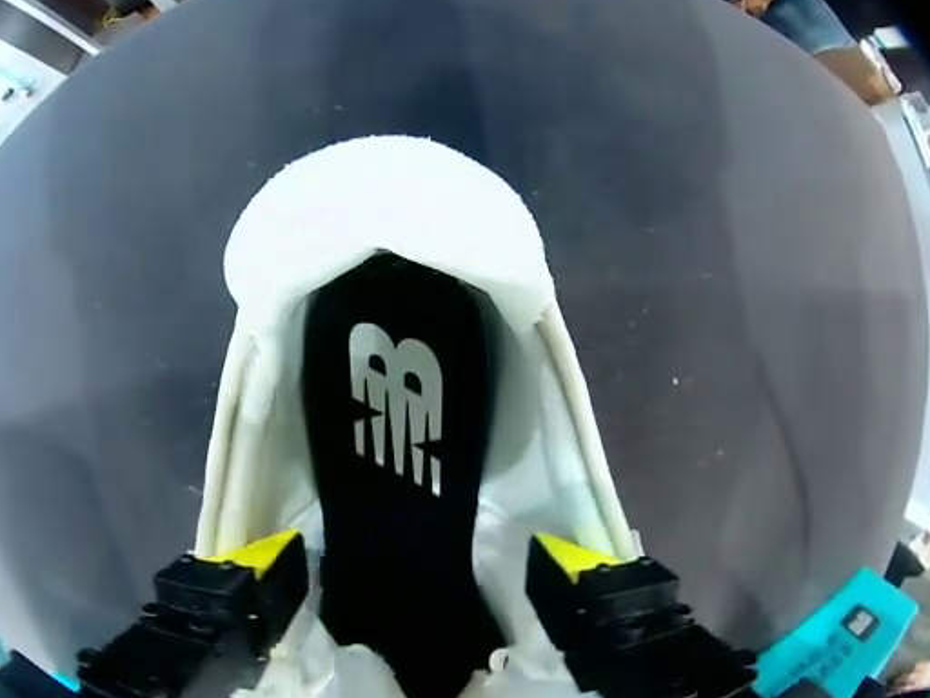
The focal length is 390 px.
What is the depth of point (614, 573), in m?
0.069
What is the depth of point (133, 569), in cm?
19.0
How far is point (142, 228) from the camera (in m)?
0.158
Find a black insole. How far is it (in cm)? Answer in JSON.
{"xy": [398, 368], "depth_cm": 11.0}
